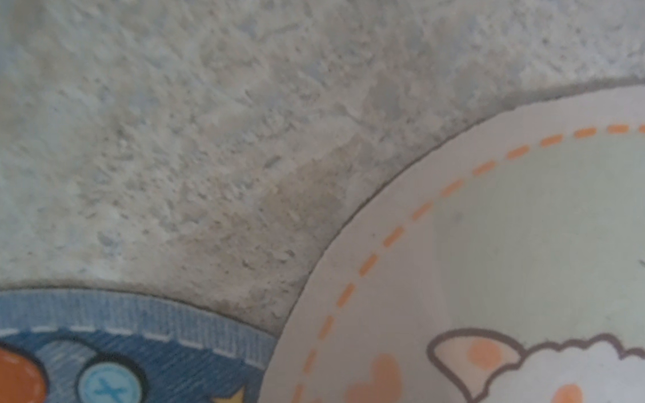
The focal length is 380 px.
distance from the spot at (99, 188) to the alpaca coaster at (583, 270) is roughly 10.7 cm
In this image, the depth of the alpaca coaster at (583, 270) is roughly 8.8 cm.
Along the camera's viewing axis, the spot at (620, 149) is 8.4 cm out.
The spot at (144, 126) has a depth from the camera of 7.5 cm.
